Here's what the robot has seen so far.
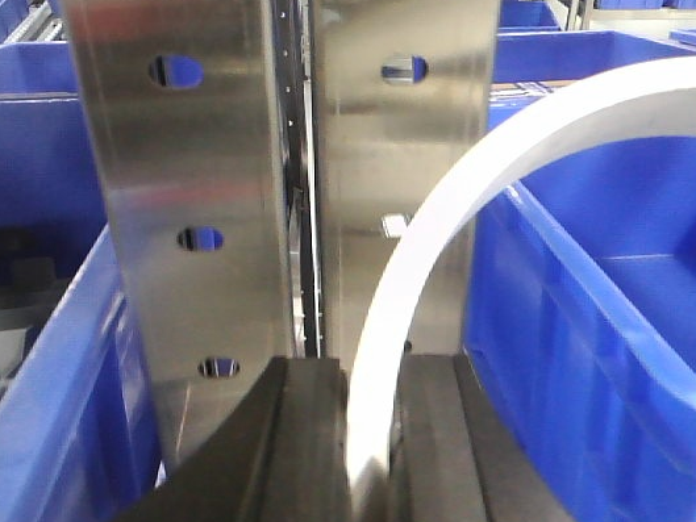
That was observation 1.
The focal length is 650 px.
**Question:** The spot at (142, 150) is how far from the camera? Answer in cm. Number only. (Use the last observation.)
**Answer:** 17.1

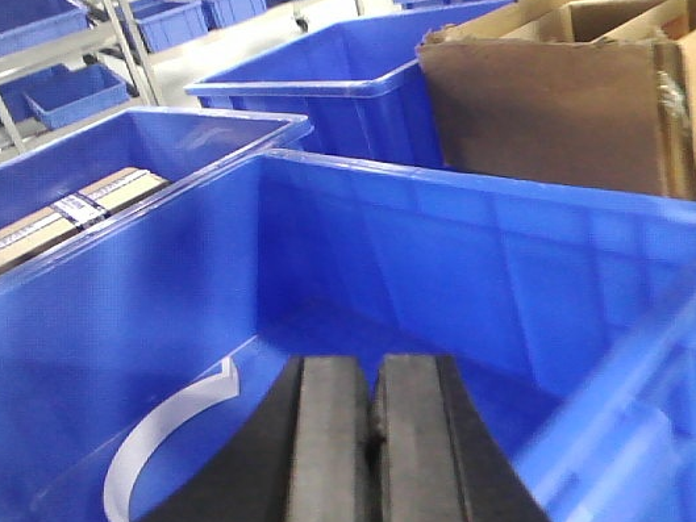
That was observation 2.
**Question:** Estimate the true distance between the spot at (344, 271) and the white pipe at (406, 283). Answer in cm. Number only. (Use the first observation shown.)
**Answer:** 8.5

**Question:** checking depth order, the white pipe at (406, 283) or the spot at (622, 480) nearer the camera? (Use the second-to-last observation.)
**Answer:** white pipe at (406, 283)

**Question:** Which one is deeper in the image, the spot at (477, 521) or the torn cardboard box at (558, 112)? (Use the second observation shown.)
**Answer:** torn cardboard box at (558, 112)

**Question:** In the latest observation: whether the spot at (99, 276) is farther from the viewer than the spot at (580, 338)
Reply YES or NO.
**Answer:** YES.

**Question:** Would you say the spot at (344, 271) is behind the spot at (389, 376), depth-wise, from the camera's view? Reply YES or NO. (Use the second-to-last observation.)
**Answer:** YES.

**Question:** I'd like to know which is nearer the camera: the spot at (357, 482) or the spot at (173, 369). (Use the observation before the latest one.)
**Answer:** spot at (357, 482)

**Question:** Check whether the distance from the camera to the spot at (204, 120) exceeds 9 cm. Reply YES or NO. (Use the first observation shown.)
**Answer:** YES.

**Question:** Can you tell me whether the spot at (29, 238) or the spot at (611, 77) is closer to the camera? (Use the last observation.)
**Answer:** spot at (611, 77)

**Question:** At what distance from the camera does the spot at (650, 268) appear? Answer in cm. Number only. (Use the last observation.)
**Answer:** 33.2

